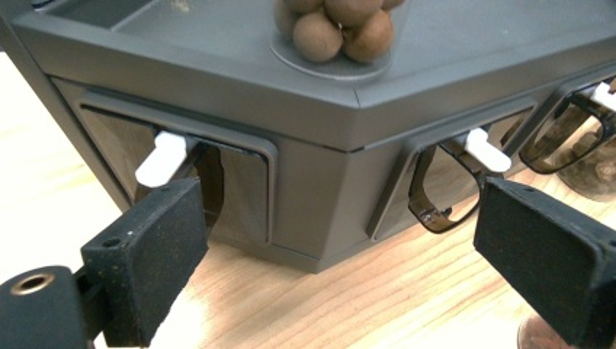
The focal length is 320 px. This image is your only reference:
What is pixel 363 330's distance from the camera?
0.751 feet

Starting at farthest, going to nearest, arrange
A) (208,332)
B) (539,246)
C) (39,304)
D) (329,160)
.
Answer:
(208,332) > (329,160) > (539,246) > (39,304)

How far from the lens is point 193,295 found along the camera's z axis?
0.702 feet

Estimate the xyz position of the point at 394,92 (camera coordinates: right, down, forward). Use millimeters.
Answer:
(27, -25, 95)

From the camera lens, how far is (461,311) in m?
0.24

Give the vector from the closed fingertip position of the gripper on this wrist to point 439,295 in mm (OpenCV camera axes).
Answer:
(93, 88, 131)

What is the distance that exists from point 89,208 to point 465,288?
0.957 feet

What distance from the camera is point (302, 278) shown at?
9.65 inches

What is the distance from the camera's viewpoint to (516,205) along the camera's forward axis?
0.08 m

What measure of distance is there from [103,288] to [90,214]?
19.9cm

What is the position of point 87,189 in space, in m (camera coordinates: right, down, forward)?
(-0.166, 0.012, 0.237)

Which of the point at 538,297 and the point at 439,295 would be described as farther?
the point at 439,295

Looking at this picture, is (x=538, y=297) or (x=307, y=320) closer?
(x=538, y=297)

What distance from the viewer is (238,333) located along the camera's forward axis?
213 mm

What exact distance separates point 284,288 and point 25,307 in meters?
0.20

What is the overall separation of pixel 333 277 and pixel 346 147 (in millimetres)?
161

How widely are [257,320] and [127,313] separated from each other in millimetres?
174

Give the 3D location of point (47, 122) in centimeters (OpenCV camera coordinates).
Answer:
(-22.2, -4.4, 26.6)

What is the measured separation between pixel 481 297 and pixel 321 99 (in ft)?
0.77

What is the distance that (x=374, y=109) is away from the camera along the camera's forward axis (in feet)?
0.32

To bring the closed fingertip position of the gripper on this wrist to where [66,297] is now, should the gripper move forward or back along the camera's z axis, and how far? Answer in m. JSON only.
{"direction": "back", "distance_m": 0.059}

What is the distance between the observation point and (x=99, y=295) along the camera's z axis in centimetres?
6.1

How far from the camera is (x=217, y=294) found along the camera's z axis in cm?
22.2

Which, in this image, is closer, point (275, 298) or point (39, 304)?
point (39, 304)

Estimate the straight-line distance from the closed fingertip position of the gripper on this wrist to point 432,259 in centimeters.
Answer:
18.5

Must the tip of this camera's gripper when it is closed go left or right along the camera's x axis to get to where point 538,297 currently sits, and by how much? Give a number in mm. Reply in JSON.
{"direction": "right", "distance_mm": 45}

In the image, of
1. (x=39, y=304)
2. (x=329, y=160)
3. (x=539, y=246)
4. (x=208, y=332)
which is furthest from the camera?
(x=208, y=332)
